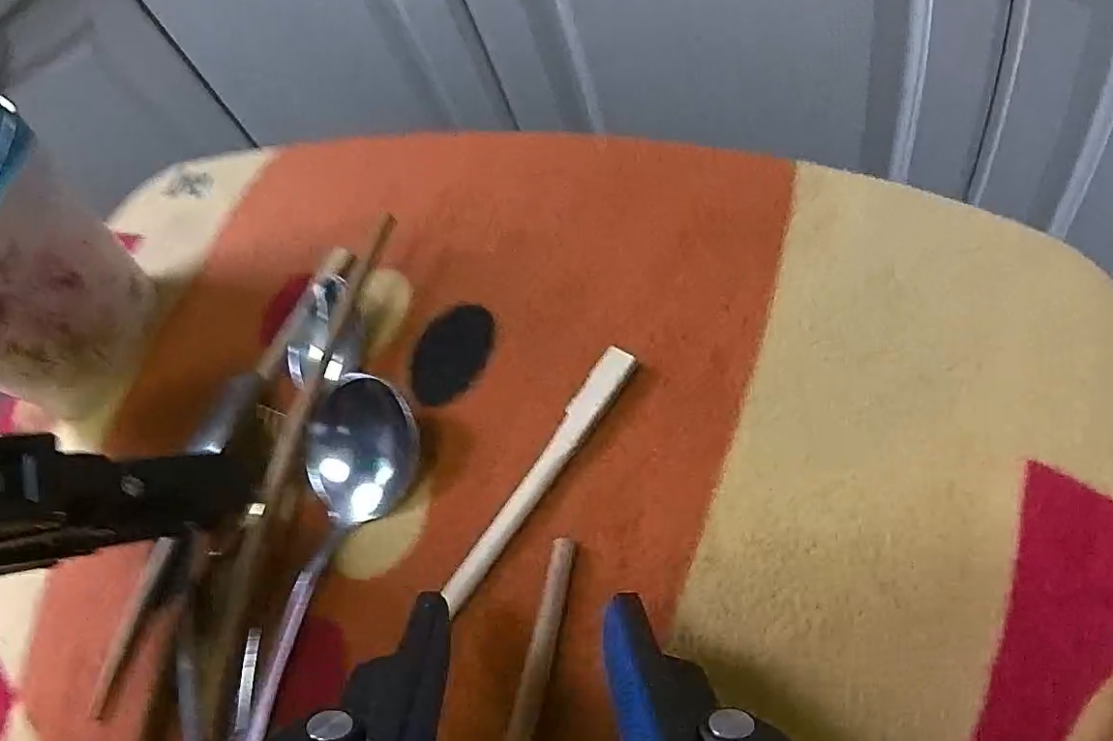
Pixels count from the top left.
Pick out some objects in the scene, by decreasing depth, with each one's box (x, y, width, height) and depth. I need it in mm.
metal spoon: [286, 276, 80, 110]; 192 mm
wooden chopstick: [90, 249, 263, 472]; 184 mm
wooden chopstick: [441, 346, 196, 273]; 160 mm

